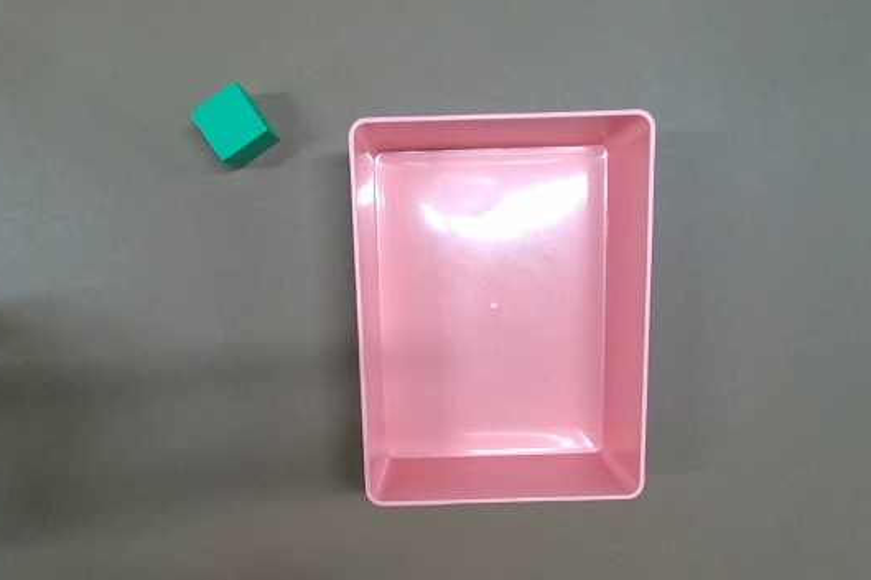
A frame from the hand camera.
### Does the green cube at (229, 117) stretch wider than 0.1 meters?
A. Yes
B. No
B

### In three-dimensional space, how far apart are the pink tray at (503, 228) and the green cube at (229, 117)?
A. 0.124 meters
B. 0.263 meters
B

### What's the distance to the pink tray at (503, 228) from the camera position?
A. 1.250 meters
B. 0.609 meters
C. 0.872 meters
B

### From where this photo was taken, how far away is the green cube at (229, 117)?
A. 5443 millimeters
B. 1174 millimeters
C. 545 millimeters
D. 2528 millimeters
C

